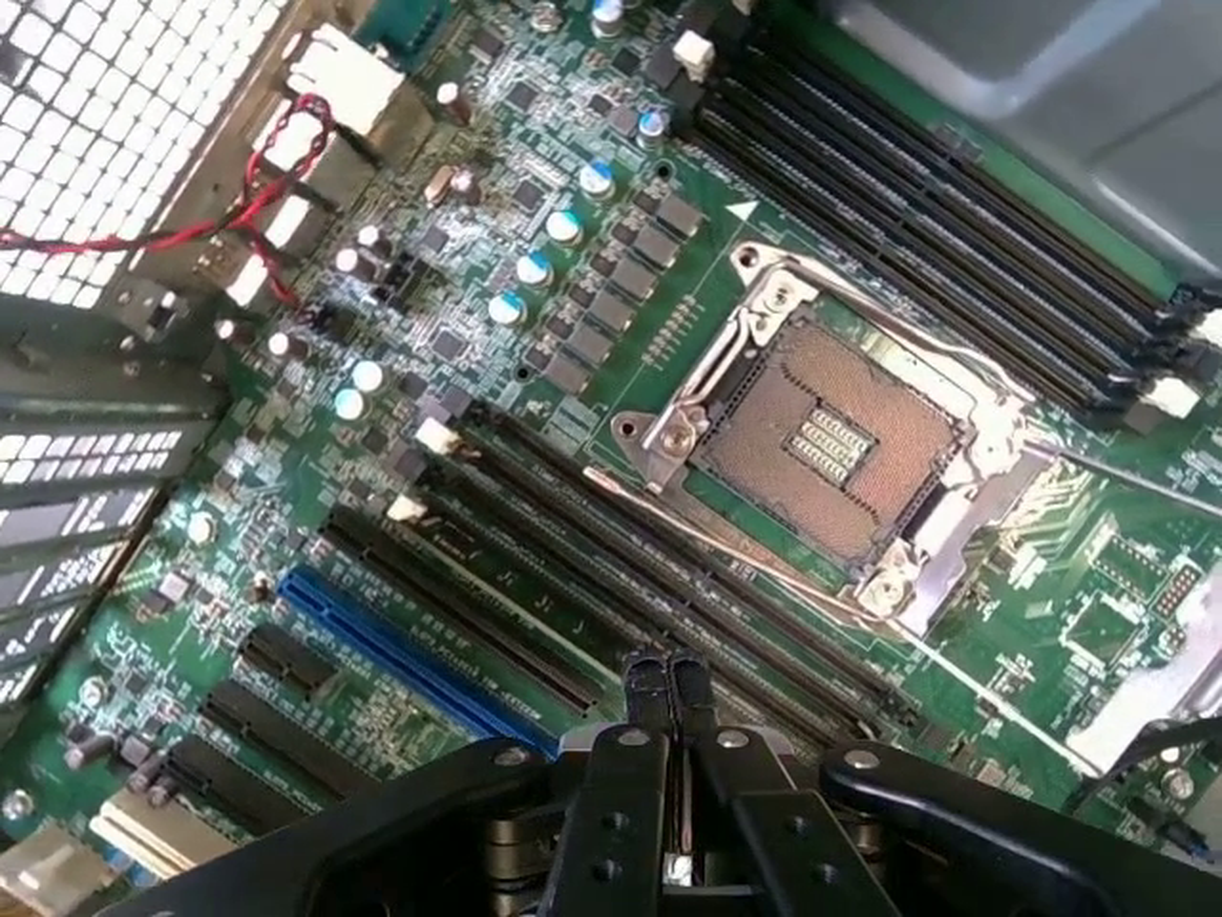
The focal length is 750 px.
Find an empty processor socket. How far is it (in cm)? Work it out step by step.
Location: (825, 446)
Opposite edges: (742, 382), (919, 506)
Size in pixels = sqrt((919 - 742)^2 + (506 - 382)^2) = 216 px
Physical size ≈ 5.8 cm
Distance = focal length * physical size / size in pixels = 750 * 5.8 / 216 = 20.1 cm
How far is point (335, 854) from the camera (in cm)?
8.0
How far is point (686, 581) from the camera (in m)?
0.21
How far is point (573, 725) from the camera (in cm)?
21.2
